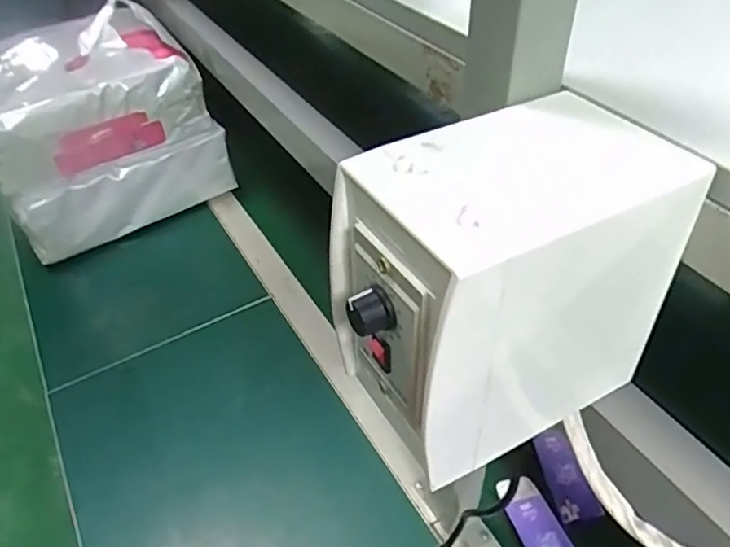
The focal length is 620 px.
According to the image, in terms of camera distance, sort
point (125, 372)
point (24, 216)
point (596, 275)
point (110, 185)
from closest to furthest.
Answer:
1. point (596, 275)
2. point (125, 372)
3. point (24, 216)
4. point (110, 185)

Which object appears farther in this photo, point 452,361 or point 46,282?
point 46,282

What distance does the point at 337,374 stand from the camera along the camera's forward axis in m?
0.867

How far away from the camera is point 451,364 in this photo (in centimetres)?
27.5

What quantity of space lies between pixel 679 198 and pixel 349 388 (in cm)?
59.5

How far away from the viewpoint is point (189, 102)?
4.389 ft

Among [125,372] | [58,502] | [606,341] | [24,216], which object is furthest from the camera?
[58,502]

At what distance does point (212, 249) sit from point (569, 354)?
118.2 cm

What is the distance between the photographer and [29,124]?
1.419 metres

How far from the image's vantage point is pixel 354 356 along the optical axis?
1.278ft

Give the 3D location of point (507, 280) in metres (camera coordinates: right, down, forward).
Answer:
(0.059, 0.003, 0.258)

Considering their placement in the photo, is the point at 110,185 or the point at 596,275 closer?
the point at 596,275

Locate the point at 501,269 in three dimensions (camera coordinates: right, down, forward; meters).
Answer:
(0.055, -0.002, 0.252)

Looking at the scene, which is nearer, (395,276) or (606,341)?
(395,276)

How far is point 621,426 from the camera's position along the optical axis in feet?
1.843

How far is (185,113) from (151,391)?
650mm

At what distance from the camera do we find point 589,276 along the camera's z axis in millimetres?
291

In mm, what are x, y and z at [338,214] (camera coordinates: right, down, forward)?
(-14, -31, 329)

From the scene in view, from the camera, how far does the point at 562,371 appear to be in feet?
1.107

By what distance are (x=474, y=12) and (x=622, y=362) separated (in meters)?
0.220

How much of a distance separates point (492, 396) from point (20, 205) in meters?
1.126

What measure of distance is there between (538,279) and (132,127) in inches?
46.29

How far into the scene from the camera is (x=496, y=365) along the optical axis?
297 millimetres
